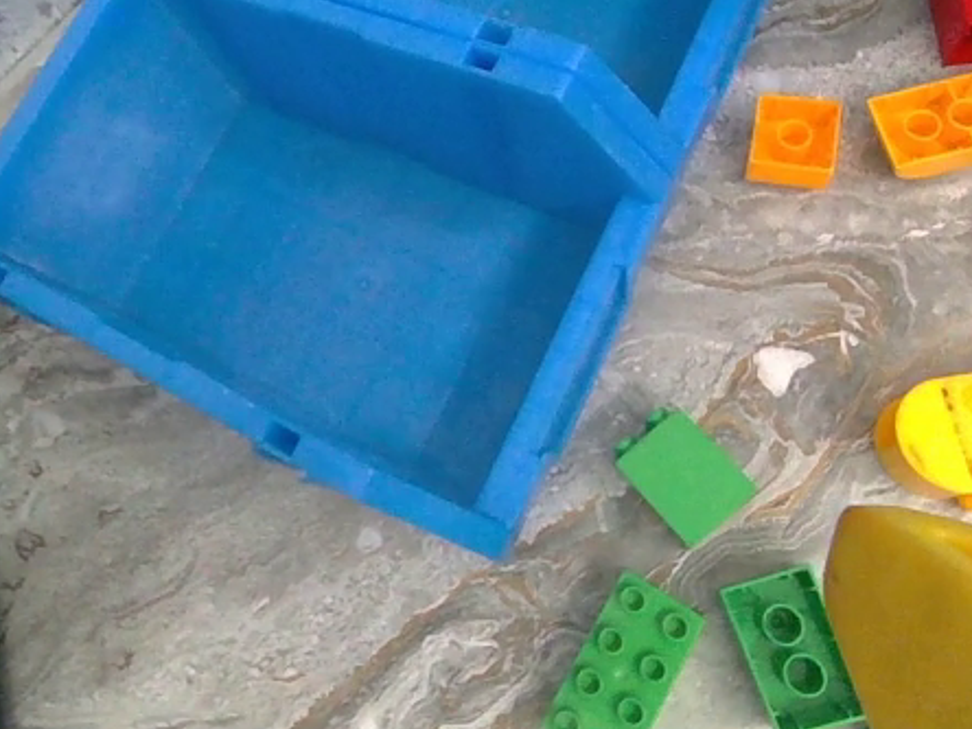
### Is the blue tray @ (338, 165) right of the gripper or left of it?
left

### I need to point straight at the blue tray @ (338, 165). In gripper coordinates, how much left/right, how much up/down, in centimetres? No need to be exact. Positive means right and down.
[-3, +8]

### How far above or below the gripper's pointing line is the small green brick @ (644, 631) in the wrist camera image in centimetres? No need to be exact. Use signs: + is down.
+18

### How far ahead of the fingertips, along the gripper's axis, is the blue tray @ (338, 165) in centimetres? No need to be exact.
33

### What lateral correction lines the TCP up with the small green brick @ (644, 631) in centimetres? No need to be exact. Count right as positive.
+9

